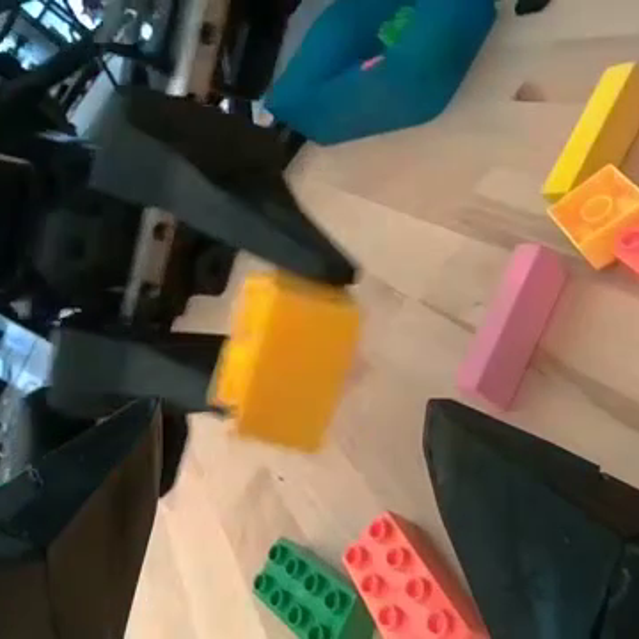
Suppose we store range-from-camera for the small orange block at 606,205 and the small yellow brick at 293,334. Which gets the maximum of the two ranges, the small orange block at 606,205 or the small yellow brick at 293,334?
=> the small orange block
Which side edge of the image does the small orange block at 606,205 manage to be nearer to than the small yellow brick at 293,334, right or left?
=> right
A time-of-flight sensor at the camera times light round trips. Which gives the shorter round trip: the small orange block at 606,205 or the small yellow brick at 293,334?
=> the small yellow brick
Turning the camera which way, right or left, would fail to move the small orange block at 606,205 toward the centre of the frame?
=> left
